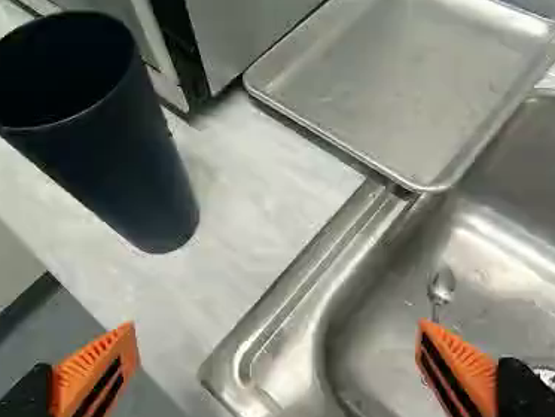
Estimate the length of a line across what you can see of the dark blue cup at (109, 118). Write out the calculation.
Actual size ~ 8.3 cm
Opposite edges: (56, 183), (147, 73)
Size in pixels = sqrt((147 - 56)**2 + (183 - 73)**2) = 143 px
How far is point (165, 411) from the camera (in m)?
1.025
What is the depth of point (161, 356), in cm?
29.7
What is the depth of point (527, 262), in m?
0.497
